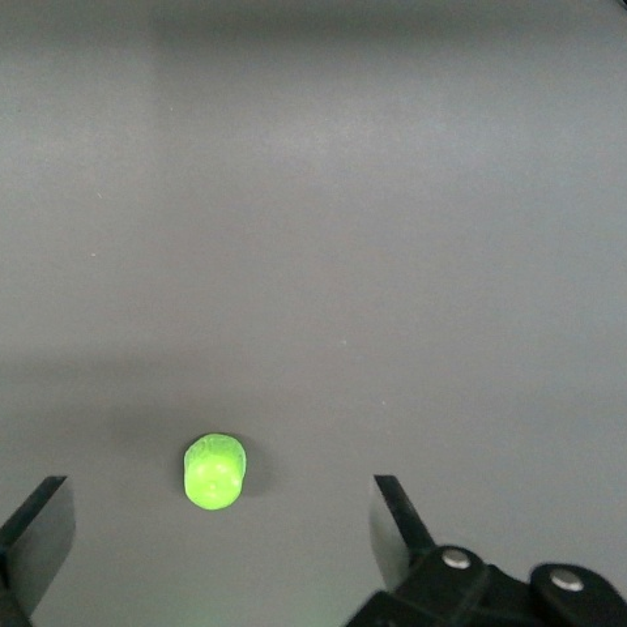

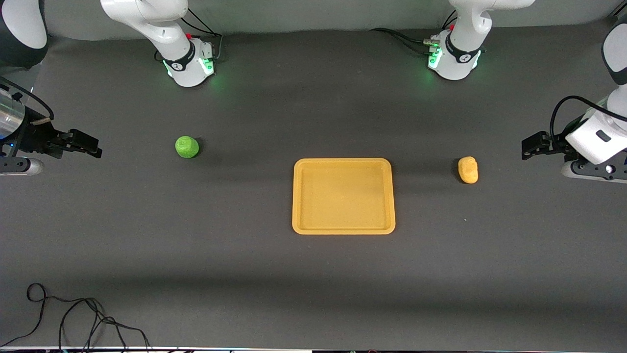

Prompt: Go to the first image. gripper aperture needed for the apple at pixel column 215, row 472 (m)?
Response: About 0.069 meters.

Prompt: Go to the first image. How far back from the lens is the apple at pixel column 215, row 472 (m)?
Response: The apple at pixel column 215, row 472 sits about 0.536 meters away.

